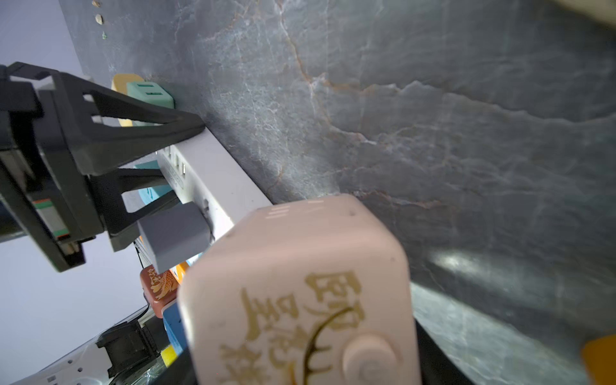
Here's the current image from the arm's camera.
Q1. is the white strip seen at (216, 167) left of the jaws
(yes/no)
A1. Yes.

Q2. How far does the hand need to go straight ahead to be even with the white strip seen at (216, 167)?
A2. 3.0 inches.

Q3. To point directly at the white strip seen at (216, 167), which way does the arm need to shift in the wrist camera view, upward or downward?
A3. Up.

